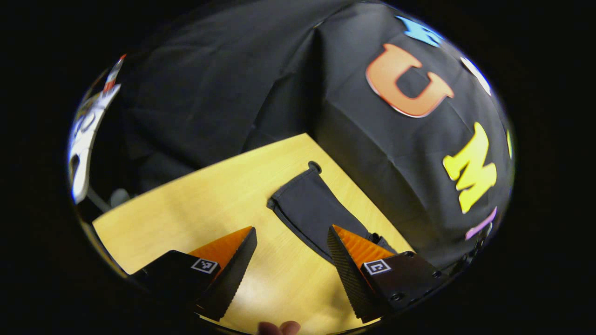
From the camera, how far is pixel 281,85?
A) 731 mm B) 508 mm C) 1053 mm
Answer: B
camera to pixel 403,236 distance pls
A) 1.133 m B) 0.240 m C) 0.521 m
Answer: C
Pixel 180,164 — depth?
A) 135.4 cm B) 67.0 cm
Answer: B
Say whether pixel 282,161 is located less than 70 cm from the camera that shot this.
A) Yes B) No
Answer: A
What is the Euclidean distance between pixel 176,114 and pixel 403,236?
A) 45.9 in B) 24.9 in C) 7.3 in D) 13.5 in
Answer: A
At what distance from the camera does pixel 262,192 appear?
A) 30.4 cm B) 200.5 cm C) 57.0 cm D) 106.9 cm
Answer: A
